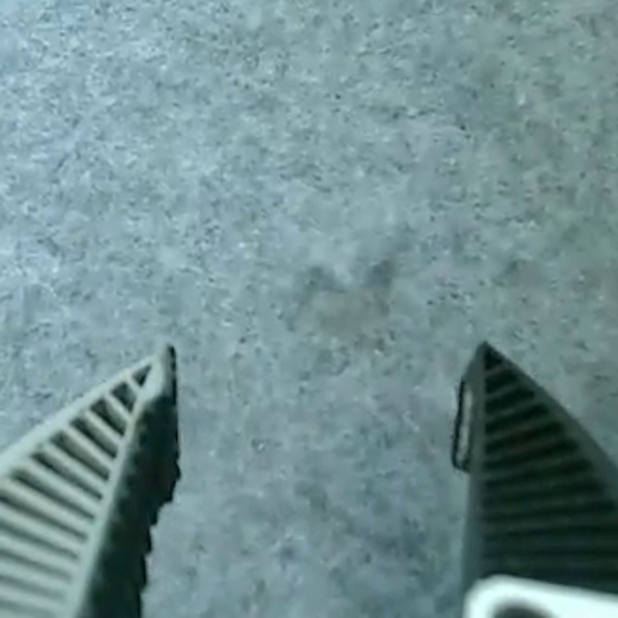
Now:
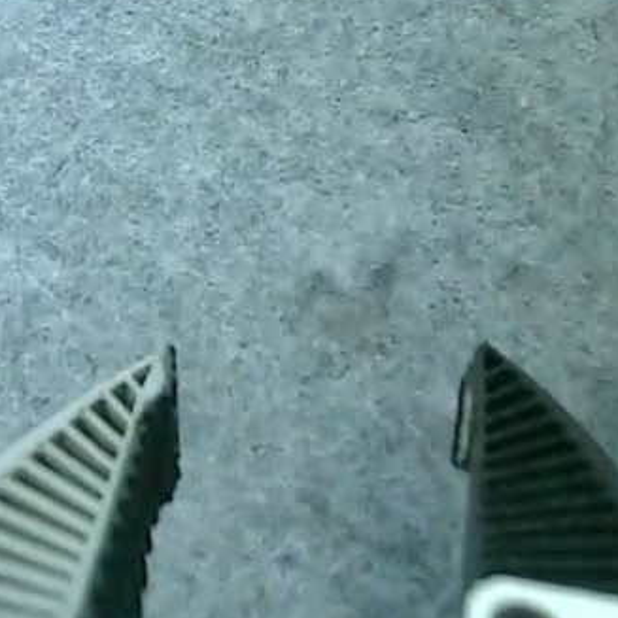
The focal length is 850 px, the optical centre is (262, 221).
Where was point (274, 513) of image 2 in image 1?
[274, 507]
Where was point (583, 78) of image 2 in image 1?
[581, 76]
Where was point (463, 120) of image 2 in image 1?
[462, 117]
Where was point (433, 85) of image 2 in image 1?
[432, 82]
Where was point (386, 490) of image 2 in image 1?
[384, 484]
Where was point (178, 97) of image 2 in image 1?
[178, 94]
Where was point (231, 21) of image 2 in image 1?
[230, 18]
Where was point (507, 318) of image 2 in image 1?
[505, 314]
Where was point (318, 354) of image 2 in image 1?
[317, 350]
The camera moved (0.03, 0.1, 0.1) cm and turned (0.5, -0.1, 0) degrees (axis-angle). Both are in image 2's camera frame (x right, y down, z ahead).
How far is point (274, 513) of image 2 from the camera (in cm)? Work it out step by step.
In image 1: (274, 507)
Lens distortion: small
With the camera's turn undone = (274, 507) rotated by (-0.5, 0.1, 0) degrees = (276, 515)
Shift in x = 276 - 274 = 2 px, too small to triangulate
Depth by eye ≈ 16.8 cm
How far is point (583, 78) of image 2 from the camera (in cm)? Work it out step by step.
In image 1: (581, 76)
Lens distortion: small
With the camera's turn undone = (581, 76) rotated by (-0.5, 0.1, 0) degrees = (582, 84)
Shift in y = 84 - 78 = 6 px, too small to triangulate
Depth by eye ≈ 19.3 cm
